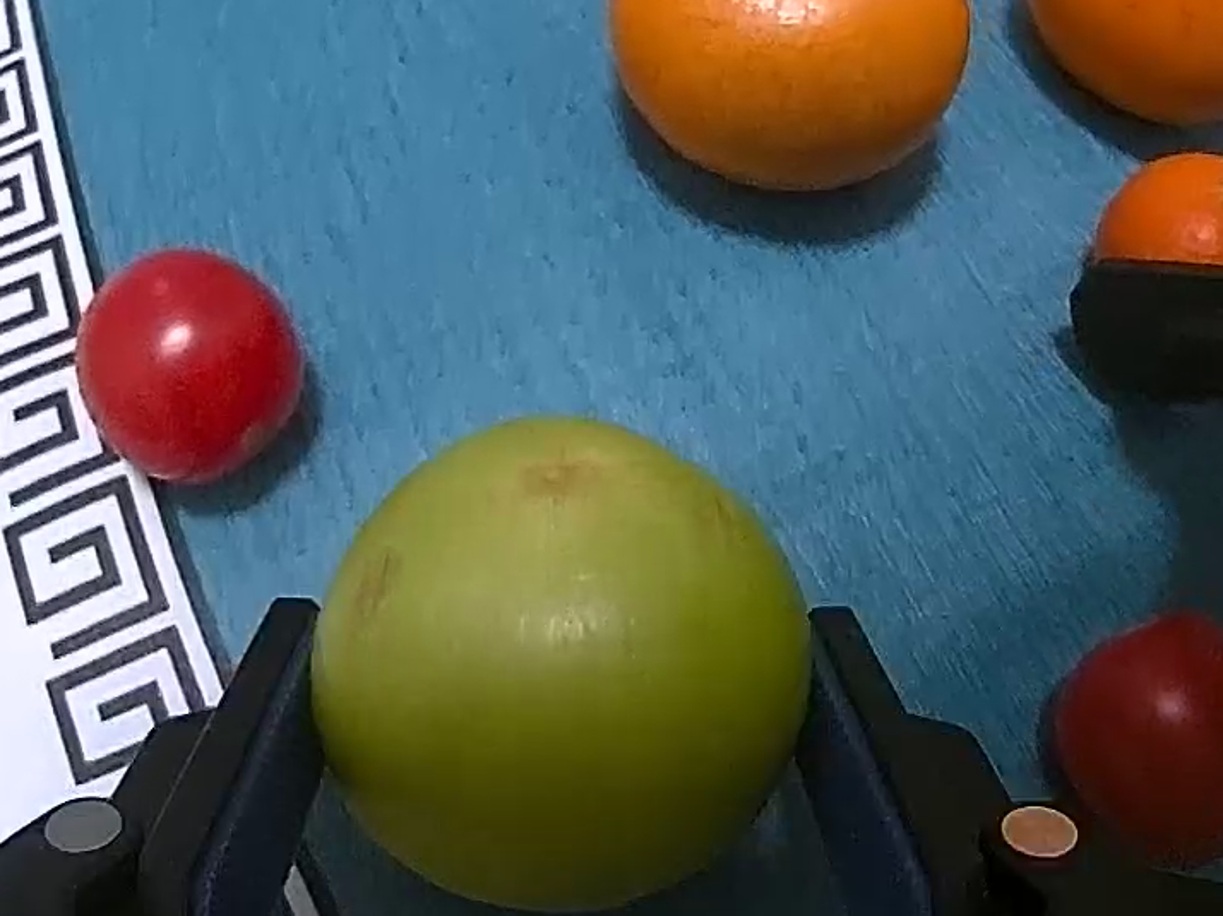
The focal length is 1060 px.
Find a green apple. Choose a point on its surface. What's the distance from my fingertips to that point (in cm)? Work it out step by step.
Where the fingertips would meet: pixel (563, 633), depth ≈ 13.1 cm
Green apple: pixel (560, 665), depth ≈ 8.8 cm
Forward = object depth - fingertip depth = 8.8 - 13.1 = -4.3 cm
Right of the fingertips ≈ 0.0 cm
Down from the fingertips ≈ -0.8 cm
Straight-line distance = √(forward² + right² + down²) = √((-4.3)² + 0.0² + (-0.8)²) = 4.4 cm
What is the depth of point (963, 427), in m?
0.155
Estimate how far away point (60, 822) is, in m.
0.074
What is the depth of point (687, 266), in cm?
16.9
